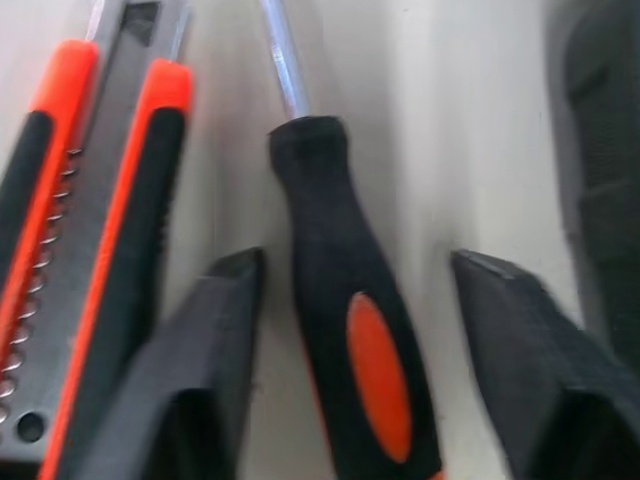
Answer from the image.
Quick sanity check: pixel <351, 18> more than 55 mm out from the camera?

yep

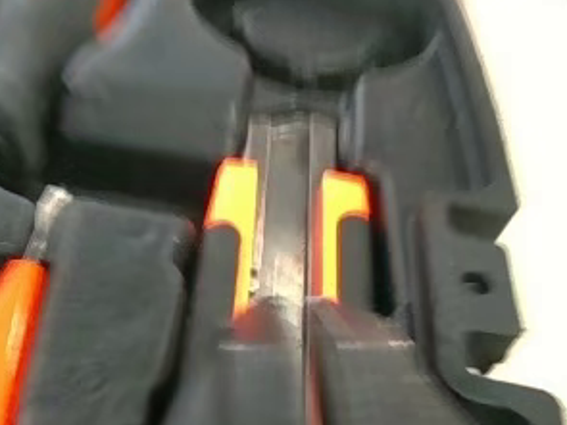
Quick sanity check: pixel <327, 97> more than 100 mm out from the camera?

yep

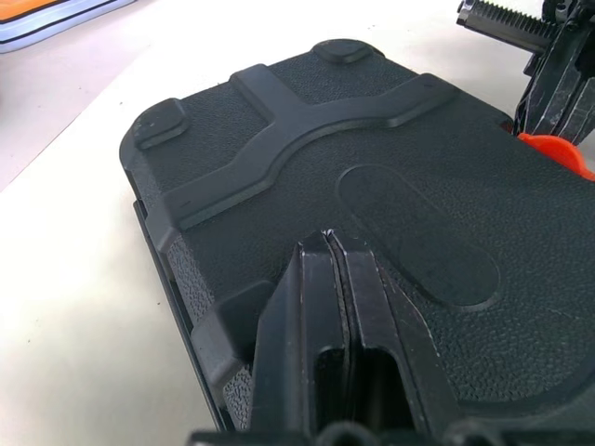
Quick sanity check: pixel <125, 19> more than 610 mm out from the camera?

nope

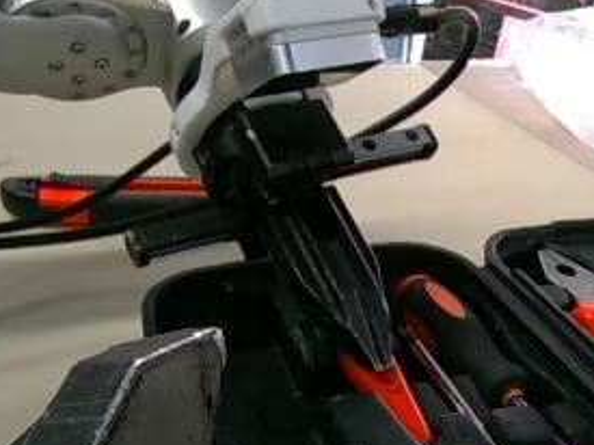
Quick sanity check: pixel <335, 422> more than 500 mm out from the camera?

nope

